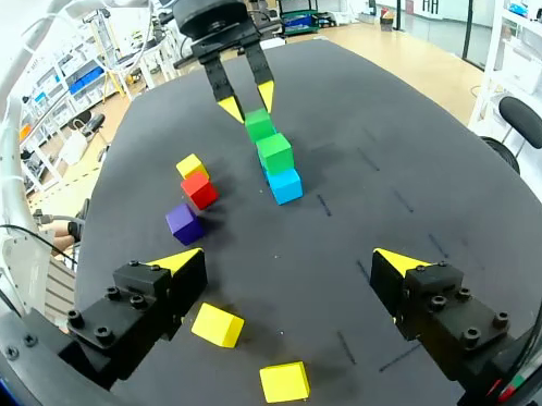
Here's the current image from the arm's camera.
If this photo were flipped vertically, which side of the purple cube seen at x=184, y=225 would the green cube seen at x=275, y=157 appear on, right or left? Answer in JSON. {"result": "right"}
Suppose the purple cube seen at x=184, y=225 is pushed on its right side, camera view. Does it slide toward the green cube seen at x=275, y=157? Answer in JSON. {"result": "no"}
